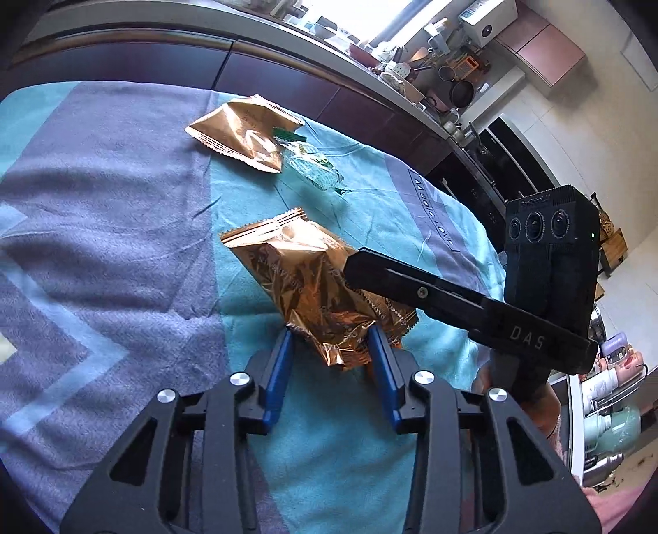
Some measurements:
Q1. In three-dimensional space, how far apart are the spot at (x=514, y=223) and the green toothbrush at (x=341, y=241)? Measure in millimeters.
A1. green toothbrush not found

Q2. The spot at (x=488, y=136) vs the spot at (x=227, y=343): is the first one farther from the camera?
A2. yes

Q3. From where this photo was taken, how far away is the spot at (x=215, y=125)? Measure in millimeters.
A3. 165 millimeters

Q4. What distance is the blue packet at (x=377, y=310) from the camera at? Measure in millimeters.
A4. not in view

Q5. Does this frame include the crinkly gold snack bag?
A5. yes

